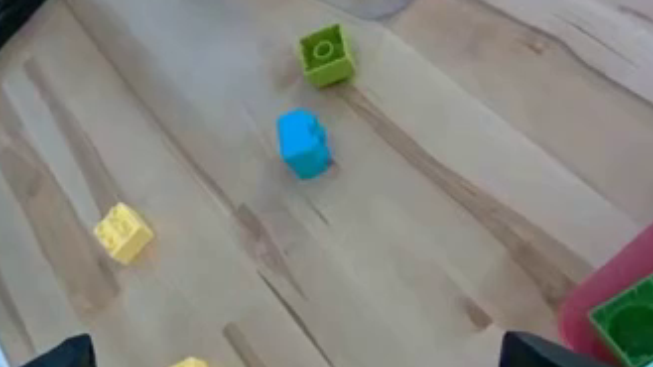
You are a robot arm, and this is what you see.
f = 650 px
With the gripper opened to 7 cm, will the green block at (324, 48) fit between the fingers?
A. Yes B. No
A
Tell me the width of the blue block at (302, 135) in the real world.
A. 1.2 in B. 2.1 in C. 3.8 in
A
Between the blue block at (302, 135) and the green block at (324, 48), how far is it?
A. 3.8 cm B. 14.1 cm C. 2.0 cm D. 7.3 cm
D
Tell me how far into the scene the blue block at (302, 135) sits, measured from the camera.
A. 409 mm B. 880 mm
A
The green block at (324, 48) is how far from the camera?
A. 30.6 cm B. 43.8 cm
B
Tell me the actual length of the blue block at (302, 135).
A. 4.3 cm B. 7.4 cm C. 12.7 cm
A
